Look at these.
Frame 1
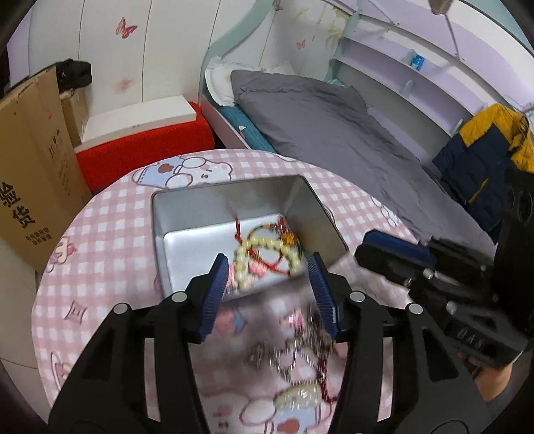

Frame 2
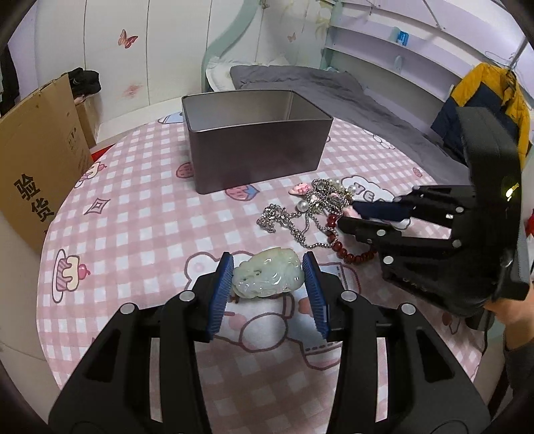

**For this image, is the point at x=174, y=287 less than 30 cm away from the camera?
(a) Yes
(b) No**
a

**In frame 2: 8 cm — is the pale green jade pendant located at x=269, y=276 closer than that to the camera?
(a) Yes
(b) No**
b

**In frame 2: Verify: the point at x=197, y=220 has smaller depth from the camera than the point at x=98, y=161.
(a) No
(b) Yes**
b

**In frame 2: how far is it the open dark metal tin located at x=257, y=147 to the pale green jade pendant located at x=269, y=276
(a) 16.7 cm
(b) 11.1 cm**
b

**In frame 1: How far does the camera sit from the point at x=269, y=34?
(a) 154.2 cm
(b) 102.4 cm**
b

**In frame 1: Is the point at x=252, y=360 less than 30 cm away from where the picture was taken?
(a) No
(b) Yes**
b

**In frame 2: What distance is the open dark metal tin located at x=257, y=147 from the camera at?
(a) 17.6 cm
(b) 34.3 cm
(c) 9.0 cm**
a

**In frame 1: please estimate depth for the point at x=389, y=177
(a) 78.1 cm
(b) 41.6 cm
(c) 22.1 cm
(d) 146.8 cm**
a

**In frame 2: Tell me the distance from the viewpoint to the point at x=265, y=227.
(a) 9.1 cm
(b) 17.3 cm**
b

